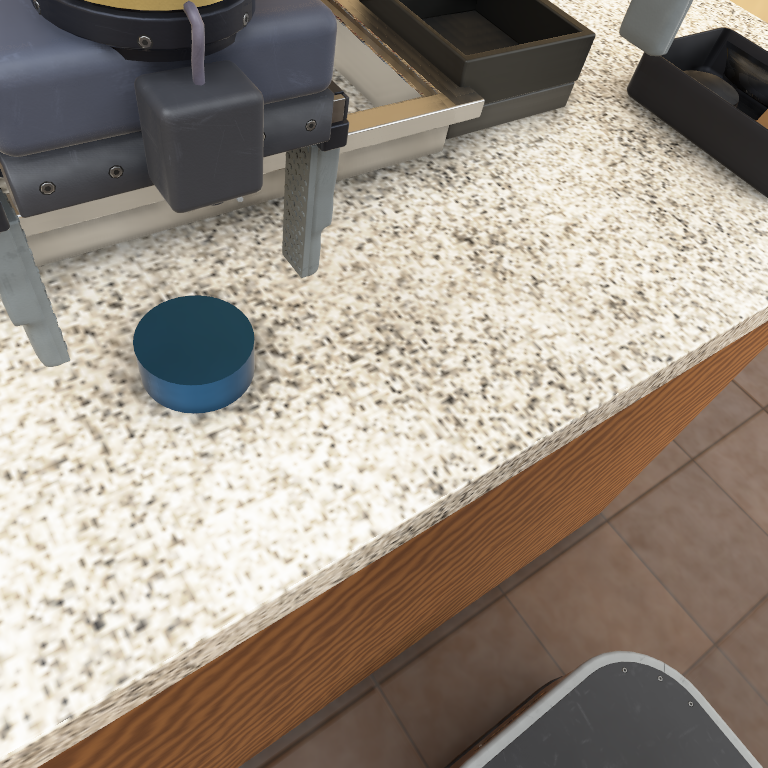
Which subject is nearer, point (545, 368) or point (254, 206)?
point (545, 368)

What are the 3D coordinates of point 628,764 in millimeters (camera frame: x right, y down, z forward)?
(329, 512, 867)

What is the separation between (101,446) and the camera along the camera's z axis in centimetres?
31.5

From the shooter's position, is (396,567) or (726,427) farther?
(726,427)

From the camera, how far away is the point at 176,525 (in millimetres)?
297

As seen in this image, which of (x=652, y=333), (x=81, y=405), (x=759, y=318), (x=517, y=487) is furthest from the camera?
(x=517, y=487)

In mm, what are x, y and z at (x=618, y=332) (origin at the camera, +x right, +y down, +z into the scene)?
(152, -33, 419)

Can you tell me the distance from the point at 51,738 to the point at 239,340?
0.19 m

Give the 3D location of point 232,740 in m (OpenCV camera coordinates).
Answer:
(-0.182, 0.429, 0.775)

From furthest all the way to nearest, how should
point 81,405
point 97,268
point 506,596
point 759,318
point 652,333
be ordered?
point 506,596, point 759,318, point 652,333, point 97,268, point 81,405

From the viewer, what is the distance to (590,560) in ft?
4.31

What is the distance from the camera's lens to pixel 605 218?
49.0 cm

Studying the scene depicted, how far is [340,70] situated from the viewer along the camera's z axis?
1.809ft

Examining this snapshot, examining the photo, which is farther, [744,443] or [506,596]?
[744,443]

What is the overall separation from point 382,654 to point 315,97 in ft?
3.08

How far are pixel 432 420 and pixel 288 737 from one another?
2.958 feet

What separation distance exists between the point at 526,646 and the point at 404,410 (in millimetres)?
991

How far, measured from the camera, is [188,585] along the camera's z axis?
0.28m

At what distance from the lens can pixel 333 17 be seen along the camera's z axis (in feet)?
0.69

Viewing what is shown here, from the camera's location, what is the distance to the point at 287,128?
229 mm

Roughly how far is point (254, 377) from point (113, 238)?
0.13 m

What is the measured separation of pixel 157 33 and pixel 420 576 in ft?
1.99

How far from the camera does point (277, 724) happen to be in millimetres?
901
